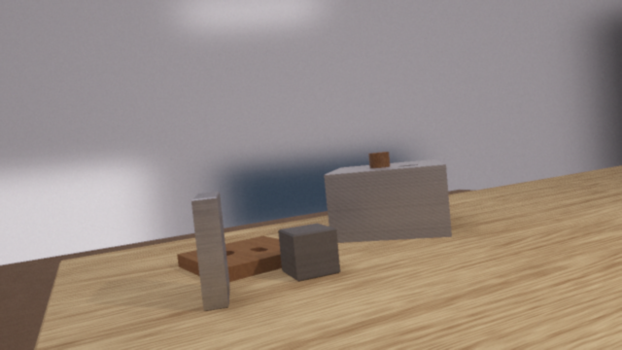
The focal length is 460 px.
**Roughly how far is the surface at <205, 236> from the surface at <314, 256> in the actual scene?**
approximately 94 mm

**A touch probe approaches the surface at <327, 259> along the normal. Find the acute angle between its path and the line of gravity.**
approximately 90 degrees

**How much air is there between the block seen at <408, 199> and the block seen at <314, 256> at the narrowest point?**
approximately 86 mm

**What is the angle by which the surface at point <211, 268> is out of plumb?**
approximately 0 degrees

